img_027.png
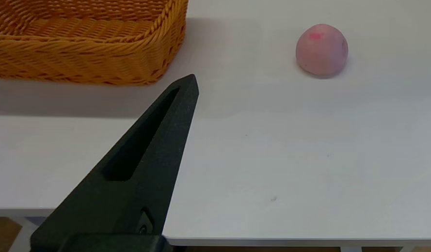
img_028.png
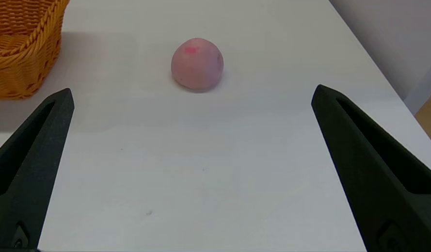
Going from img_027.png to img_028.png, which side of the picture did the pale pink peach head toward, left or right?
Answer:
Left.
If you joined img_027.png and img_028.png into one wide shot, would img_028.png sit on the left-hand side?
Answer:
No.
